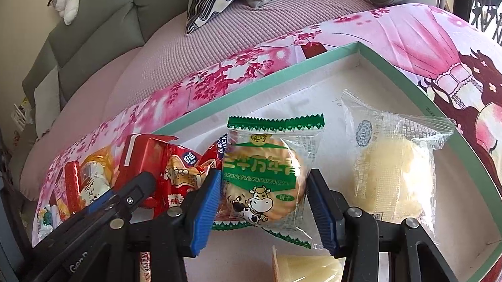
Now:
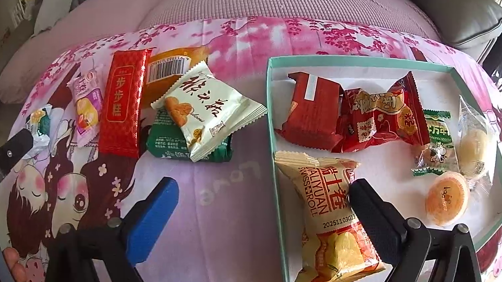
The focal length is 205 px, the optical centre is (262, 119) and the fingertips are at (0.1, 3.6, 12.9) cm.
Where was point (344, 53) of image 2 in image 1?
[207, 103]
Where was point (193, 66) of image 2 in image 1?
[95, 168]
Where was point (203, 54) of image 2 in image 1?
[106, 153]
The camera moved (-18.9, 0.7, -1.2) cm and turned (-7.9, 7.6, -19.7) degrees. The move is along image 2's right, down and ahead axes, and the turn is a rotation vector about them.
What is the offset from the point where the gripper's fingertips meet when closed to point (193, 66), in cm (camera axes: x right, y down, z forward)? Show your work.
Match in image 1: (95, 168)
Lens distortion: too large to triangulate
Depth ≈ 19.1 cm
Right of the camera ≈ -6.8 cm
Down from the camera ≈ -5.2 cm
Offset = (right, down, depth) − fingertips = (-6.8, -5.2, 19.1) − (0.1, 3.6, 12.9) = (-6.9, -8.8, 6.2) cm
Would closing now pinch that exact spot? no
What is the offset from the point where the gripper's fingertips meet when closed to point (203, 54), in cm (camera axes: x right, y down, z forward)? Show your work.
Match in image 1: (106, 153)
Lens distortion: too large to triangulate
Depth ≈ 21.1 cm
Right of the camera ≈ -6.4 cm
Down from the camera ≈ -7.1 cm
Offset = (right, down, depth) − fingertips = (-6.4, -7.1, 21.1) − (0.1, 3.6, 12.9) = (-6.5, -10.7, 8.2) cm
Would closing now pinch that exact spot? no
